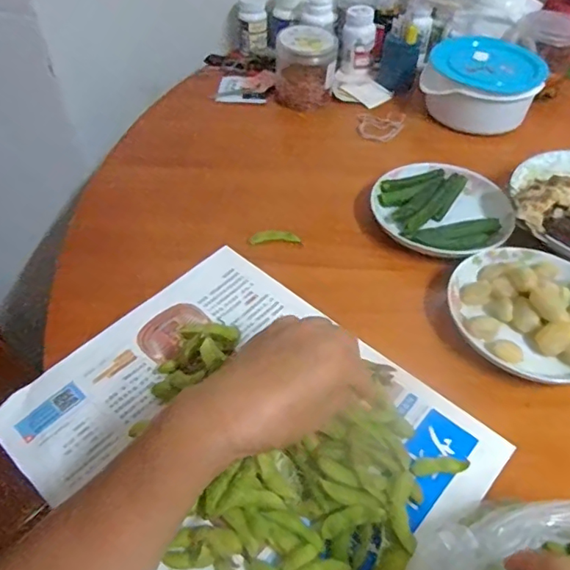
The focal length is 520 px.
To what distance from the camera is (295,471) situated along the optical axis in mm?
391

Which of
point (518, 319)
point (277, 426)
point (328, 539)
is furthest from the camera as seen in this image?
point (518, 319)

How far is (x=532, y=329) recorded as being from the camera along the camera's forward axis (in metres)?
0.476

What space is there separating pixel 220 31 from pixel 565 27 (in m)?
0.559

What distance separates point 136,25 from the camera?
83.4cm

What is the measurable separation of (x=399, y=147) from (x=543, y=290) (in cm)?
31.3

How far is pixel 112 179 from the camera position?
661 millimetres

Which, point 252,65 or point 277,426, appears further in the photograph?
point 252,65

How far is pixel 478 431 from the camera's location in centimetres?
41.9

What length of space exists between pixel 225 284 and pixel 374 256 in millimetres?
165

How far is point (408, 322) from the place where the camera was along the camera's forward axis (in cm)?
50.5

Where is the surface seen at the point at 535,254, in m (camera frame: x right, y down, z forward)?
(0.254, -0.031, 0.528)

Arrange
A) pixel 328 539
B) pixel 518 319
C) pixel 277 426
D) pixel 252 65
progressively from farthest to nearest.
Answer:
pixel 252 65 → pixel 518 319 → pixel 328 539 → pixel 277 426

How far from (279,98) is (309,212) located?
26.8 cm

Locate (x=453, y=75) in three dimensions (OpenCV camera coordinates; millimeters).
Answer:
(235, -293, 725)

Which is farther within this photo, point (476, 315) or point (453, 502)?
point (476, 315)

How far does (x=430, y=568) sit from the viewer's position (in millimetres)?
323

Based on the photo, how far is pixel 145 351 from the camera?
0.476 metres

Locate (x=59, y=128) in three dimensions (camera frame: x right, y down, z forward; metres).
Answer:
(-0.390, -0.271, 0.897)

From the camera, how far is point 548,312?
47.2 centimetres

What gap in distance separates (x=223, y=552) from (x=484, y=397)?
0.257 m

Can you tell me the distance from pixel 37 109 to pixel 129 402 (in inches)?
24.78

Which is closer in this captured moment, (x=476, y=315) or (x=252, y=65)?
(x=476, y=315)
